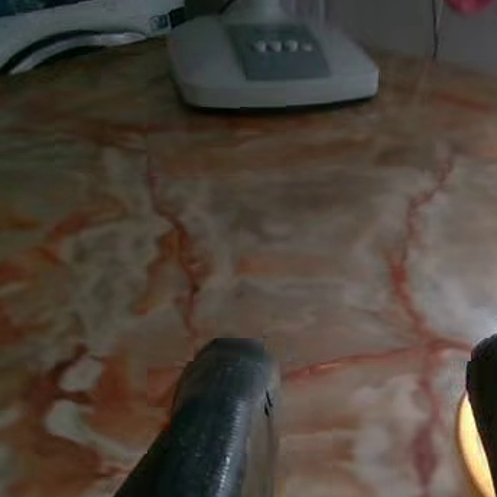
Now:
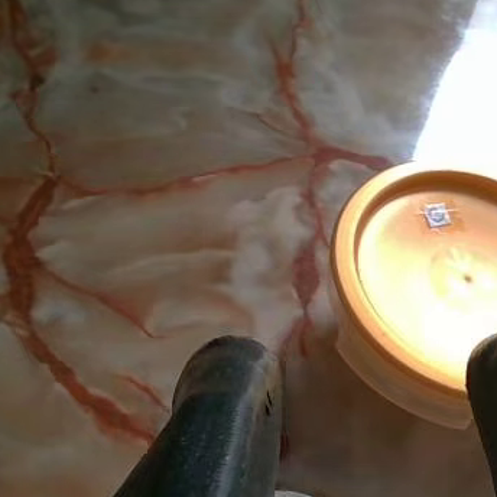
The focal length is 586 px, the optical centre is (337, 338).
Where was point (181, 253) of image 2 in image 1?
[309, 433]
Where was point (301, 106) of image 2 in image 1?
[413, 304]
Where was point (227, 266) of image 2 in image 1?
[350, 445]
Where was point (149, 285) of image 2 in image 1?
[281, 461]
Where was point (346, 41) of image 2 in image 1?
[450, 249]
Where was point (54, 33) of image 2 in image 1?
[209, 253]
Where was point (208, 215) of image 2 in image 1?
[334, 399]
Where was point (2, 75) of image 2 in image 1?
[168, 286]
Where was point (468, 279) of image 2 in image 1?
out of view
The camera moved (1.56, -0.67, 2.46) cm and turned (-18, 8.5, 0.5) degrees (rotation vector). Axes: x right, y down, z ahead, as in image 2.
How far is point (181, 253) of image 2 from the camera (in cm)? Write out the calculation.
Match in image 1: (309, 433)
Lens distortion: small
Corrected for the turn = (309, 433) rotated by (18, -8.5, -0.5) degrees = (220, 248)
Shift in x = 220 - 181 = 39 px
Pixels from centre = 220 - 337 = -117 px
Depth = (focal length * move right - pixels from centre * move ahead) / shift = (586 * 1.56 - (-117) * 2.46) / 39 = (914.16 - (-287.82)) / 39 = 1201.98 / 39 = 30.8 cm
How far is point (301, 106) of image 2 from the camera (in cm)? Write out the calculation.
Match in image 1: (413, 304)
Lens distortion: small
Corrected for the turn = (413, 304) rotated by (18, -8.5, -0.5) degrees = (326, 110)
Shift in x = 326 - 301 = 25 px
Pixels from centre = 326 - 337 = -11 px
Depth = (focal length * move right - pixels from centre * move ahead) / shift = (586 * 1.56 - (-11) * 2.46) / 25 = (914.16 - (-27.06)) / 25 = 941.22 / 25 = 37.6 cm
